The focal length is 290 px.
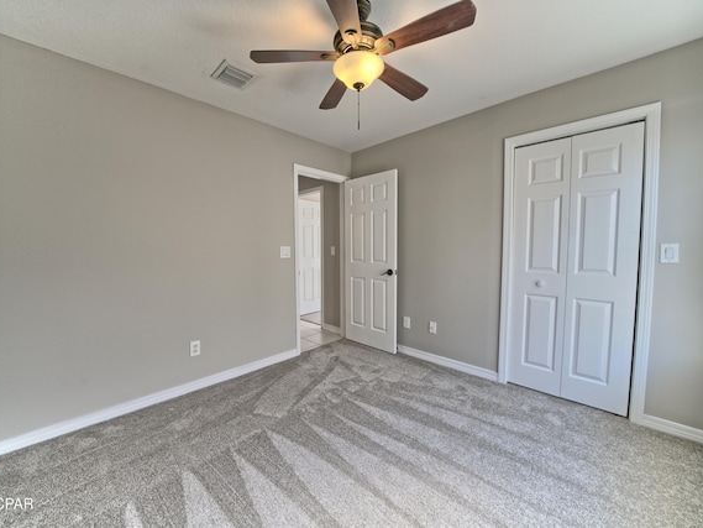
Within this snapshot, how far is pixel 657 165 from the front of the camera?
77.6 inches

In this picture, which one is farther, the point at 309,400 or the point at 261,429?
the point at 309,400

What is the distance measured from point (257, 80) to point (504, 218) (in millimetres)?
2261

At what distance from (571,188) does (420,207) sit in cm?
126

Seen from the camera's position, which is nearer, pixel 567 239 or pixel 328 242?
pixel 567 239

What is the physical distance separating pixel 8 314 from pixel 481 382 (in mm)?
3371

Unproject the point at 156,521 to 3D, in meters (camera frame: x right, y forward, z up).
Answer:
(-0.86, 1.25, -1.13)

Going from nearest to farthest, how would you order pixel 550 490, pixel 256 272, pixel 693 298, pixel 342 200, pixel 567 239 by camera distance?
1. pixel 550 490
2. pixel 693 298
3. pixel 567 239
4. pixel 256 272
5. pixel 342 200

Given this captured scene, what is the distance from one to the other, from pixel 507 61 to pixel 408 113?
0.88 metres

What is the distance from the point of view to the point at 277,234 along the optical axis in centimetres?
300

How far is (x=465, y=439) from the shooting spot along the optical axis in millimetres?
1856

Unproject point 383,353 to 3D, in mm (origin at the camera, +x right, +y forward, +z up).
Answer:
(349, 3322, -999)

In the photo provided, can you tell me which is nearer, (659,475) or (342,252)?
(659,475)

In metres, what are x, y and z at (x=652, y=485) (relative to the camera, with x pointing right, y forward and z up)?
(1.51, 1.55, -1.11)

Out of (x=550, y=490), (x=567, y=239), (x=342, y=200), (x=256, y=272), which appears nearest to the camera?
(x=550, y=490)

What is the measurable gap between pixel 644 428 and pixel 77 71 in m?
4.36

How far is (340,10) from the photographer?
122 cm

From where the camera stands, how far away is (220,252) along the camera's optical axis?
2.57m

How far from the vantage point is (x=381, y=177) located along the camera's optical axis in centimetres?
328

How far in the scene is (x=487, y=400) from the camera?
2339 millimetres

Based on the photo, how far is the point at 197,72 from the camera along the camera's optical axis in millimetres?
2023

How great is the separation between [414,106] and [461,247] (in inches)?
52.8

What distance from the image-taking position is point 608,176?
6.99 feet
